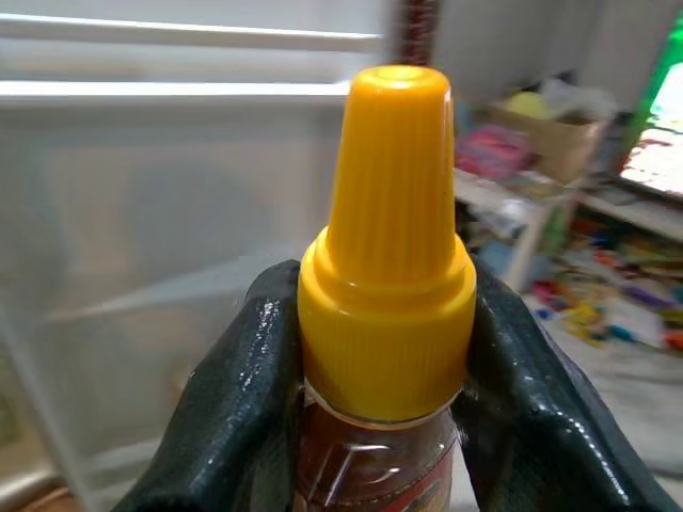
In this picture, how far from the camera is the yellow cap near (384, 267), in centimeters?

6.0 cm

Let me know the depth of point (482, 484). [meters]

0.074 m

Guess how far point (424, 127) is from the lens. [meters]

0.057 m

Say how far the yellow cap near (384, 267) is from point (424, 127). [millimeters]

19 mm

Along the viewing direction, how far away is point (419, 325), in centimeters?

6.2 cm

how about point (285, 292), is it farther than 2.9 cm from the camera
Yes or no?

yes

